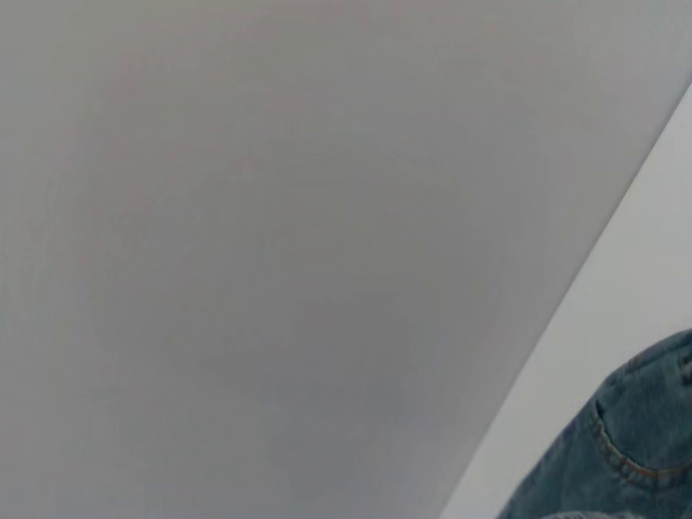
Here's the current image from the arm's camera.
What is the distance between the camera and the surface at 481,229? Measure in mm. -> About 423 mm
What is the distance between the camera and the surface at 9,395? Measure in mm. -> About 462 mm
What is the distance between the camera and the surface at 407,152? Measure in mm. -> About 385 mm
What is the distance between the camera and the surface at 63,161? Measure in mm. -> About 369 mm
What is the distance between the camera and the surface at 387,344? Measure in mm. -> About 470 mm
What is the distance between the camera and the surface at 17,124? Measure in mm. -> About 353 mm
